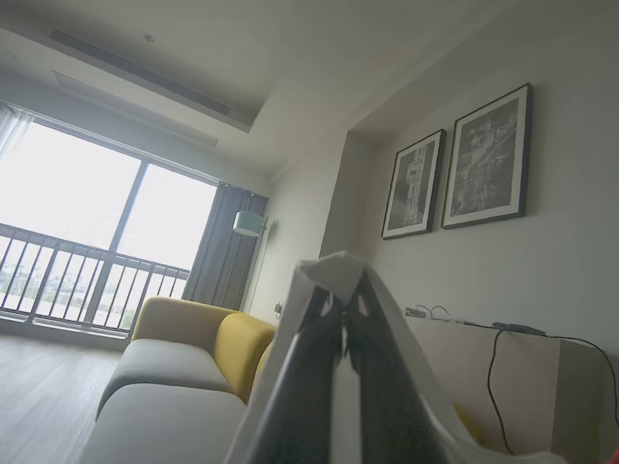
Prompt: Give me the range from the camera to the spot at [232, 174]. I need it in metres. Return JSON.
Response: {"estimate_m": 3.48}

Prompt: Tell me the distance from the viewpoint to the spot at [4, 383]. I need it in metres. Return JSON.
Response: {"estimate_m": 1.89}

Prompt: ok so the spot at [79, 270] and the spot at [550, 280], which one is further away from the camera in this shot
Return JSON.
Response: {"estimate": "spot at [79, 270]"}

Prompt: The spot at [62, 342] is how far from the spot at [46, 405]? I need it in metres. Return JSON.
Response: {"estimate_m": 1.38}

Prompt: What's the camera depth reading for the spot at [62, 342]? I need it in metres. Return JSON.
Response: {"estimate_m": 2.93}

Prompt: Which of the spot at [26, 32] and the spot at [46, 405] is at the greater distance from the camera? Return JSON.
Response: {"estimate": "spot at [26, 32]"}

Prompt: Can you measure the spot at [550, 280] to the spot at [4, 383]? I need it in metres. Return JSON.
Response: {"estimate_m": 2.78}

